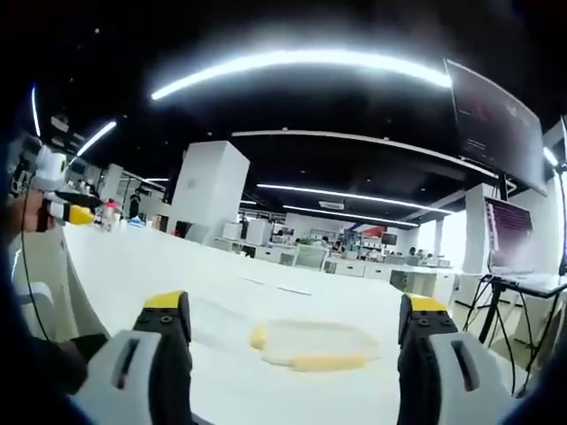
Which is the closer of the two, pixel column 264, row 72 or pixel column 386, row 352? Pixel column 386, row 352.
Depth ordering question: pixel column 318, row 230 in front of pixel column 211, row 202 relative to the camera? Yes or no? No.
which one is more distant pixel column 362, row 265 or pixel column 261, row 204 Pixel column 261, row 204.
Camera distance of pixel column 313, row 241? 5.28 meters.
